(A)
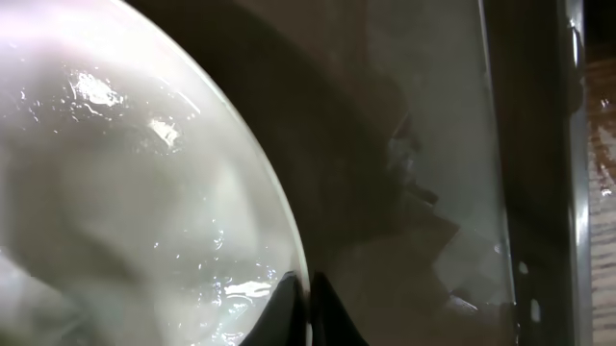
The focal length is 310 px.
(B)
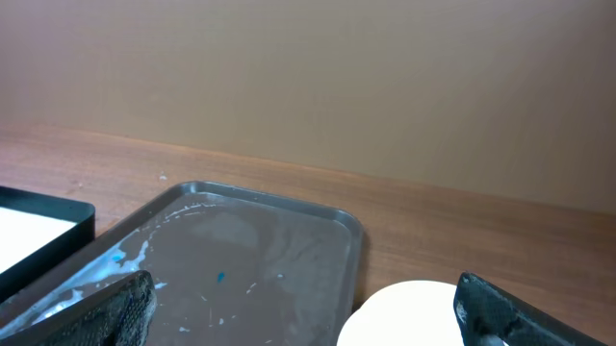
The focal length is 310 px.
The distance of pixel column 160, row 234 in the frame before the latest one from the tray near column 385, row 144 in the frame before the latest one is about 8 cm.
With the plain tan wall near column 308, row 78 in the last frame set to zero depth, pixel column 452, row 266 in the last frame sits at -17 cm.
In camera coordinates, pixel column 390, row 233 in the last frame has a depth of 44 cm.
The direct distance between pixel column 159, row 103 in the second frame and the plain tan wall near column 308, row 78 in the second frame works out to 32 cm.
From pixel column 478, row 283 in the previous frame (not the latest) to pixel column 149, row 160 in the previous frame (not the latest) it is 12 cm.
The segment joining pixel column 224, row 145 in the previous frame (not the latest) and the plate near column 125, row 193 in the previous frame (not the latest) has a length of 4 cm.
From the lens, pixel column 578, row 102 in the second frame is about 49 cm away.
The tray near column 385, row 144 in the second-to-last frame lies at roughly 10 cm from the camera.
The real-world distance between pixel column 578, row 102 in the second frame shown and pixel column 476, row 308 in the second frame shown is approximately 58 cm.
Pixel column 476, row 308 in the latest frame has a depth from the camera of 8 cm.
